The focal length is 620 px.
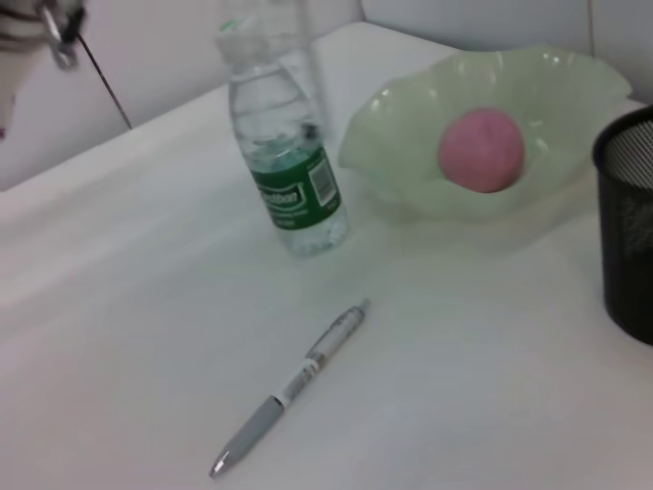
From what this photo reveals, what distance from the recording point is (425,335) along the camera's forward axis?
38.9cm

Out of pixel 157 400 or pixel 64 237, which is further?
pixel 64 237

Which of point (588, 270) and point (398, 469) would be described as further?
point (588, 270)

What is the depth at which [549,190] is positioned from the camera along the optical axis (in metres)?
0.46

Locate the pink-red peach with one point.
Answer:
(482, 150)

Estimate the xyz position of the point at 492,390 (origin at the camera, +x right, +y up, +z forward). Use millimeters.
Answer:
(88, -80, 344)

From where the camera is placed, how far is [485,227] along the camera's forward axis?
455 mm

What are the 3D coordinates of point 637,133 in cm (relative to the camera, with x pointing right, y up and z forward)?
(16.1, 6.0, 33.1)

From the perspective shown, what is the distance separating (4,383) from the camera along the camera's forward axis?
477 mm

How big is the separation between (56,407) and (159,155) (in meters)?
0.37

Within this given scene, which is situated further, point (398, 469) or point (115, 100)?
point (115, 100)

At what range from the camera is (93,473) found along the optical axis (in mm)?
381

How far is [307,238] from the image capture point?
0.48 meters

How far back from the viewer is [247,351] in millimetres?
425

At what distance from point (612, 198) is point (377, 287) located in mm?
180

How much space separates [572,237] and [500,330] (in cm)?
9.4

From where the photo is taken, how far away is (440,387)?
35.5cm

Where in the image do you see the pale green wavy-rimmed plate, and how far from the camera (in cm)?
(571,61), 50.6 cm

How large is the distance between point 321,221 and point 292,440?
0.575ft
